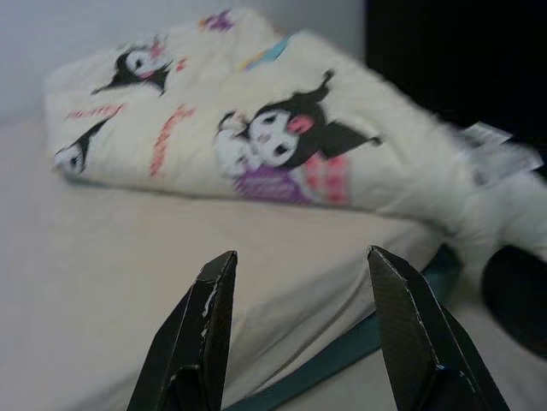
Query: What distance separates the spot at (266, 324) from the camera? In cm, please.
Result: 47 cm.
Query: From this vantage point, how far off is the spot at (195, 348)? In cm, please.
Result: 7 cm.
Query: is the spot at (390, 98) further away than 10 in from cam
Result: Yep.
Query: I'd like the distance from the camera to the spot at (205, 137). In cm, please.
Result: 56 cm.
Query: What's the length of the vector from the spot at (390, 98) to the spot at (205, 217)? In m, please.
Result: 0.34 m.
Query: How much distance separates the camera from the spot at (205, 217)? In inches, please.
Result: 23 in.
